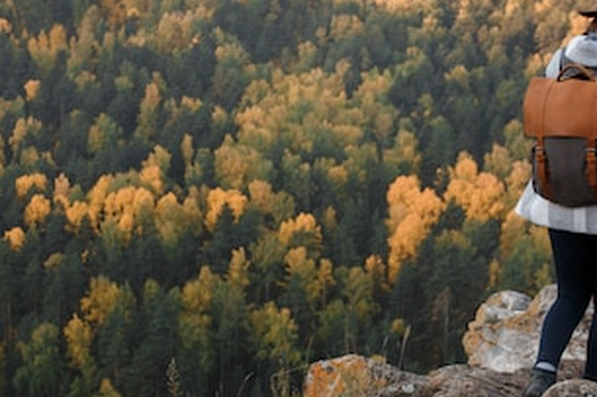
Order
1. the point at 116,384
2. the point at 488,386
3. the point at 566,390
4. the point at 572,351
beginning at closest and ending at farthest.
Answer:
the point at 566,390 → the point at 488,386 → the point at 572,351 → the point at 116,384

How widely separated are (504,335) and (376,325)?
2794 inches

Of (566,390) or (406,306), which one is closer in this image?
(566,390)

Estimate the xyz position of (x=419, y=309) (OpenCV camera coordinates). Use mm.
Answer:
(11779, 10919, 79427)

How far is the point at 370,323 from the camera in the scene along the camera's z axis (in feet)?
260

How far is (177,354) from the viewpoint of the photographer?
69.4 metres

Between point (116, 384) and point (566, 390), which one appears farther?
point (116, 384)

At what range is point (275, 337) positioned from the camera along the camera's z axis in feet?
230

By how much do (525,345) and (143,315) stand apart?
235 feet

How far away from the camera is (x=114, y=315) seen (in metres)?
72.9

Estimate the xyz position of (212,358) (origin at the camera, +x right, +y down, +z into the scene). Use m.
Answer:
(-7.76, 14.46, 72.42)

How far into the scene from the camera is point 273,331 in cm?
7082

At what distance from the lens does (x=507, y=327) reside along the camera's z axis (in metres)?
8.23

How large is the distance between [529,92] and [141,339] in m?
73.1

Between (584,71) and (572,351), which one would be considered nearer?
(584,71)

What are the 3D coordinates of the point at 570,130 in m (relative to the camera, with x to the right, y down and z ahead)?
(1.33, -0.33, 4.09)

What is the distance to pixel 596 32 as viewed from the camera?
4.45 meters

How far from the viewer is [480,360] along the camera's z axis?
7972mm

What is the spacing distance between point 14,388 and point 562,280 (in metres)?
75.1

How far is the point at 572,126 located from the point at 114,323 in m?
71.9

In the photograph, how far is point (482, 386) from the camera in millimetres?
4798

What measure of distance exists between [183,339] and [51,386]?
12798 mm

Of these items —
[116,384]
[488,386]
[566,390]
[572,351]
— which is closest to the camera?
[566,390]
